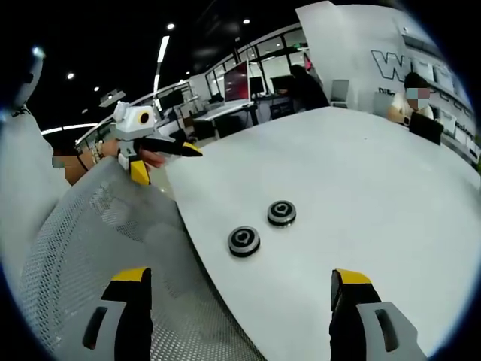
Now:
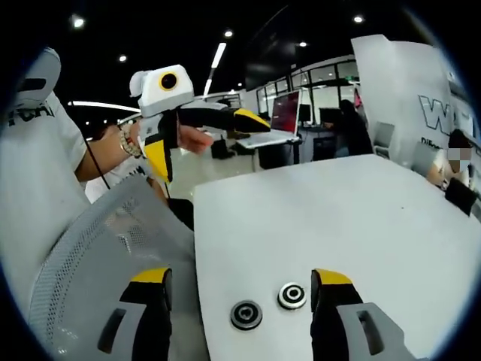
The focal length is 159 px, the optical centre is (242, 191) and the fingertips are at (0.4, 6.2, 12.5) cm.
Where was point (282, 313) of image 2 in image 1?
[275, 231]
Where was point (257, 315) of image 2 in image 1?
[253, 236]
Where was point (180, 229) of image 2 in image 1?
[161, 197]
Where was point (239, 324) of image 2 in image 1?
[238, 250]
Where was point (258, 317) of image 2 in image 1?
[256, 238]
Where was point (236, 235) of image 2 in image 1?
[215, 186]
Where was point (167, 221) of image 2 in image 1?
[147, 191]
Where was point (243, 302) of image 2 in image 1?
[238, 229]
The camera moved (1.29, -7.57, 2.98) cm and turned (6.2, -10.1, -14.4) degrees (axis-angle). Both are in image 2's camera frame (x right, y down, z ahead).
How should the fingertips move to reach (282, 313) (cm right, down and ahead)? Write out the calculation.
Match in image 1: (275, 231)
Lens distortion: too large to triangulate
Depth ~ 16.8 cm
Right of the camera ~ 5.6 cm
Down from the camera ~ 17.1 cm
Offset = (right, down, depth) - fingertips = (5.6, 17.1, 16.8) - (0.4, 6.2, 12.5) = (5.2, 10.9, 4.3) cm
Would the fingertips close on that exact spot? no
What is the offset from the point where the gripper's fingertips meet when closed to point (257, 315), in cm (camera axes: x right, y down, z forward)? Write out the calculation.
Match in image 1: (253, 236)
Lens distortion: too large to triangulate
Depth ~ 15.9 cm
Right of the camera ~ 1.9 cm
Down from the camera ~ 16.0 cm
Offset = (right, down, depth) - fingertips = (1.9, 16.0, 15.9) - (0.4, 6.2, 12.5) = (1.5, 9.8, 3.4) cm
Would the fingertips close on that exact spot? no
